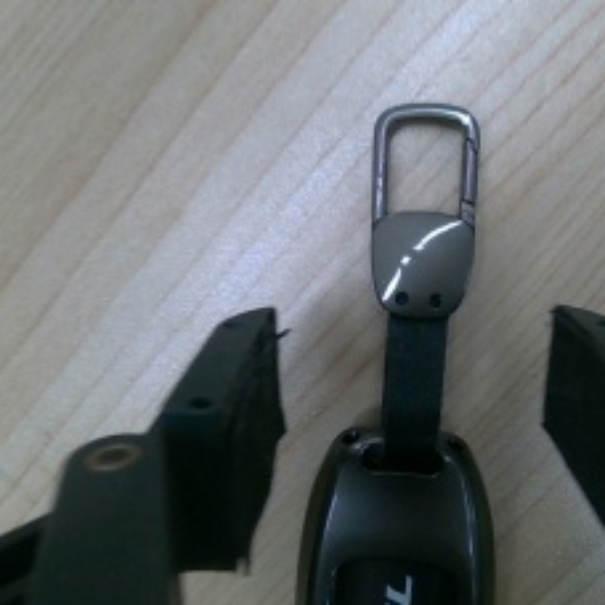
Estimate the grey metal key clip's real width, not how big it looks in the image. Reply in plain English.
Around 2.1 cm across.

Length of the grey metal key clip (longest side)? Reply in plain English.
4.3 cm end to end.

what is distance between the dark key fob at (396, 539) and the grey metal key clip at (420, 240)
Reply in plain English.
Looks like 5.9 cm.

